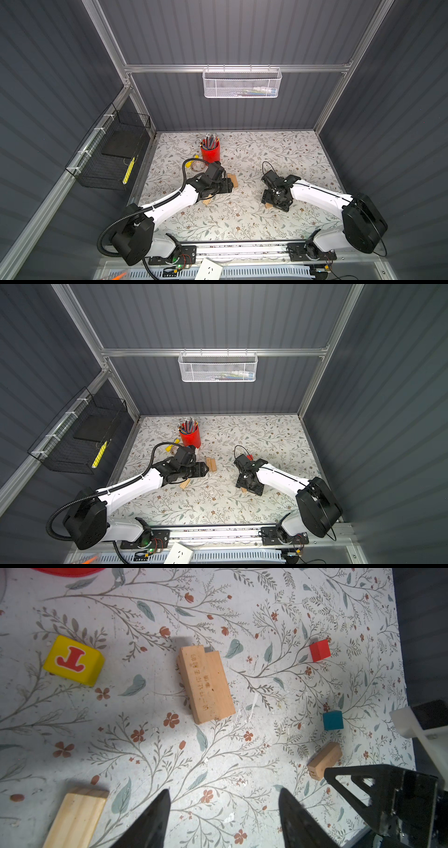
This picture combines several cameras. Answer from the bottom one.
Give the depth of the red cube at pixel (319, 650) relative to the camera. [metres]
About 0.27m.
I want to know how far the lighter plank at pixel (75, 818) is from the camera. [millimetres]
About 129mm.
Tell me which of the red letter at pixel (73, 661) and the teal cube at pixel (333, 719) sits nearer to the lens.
The red letter.
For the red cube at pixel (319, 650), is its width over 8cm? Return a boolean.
False
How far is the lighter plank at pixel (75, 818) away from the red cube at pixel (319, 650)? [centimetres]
About 37cm.
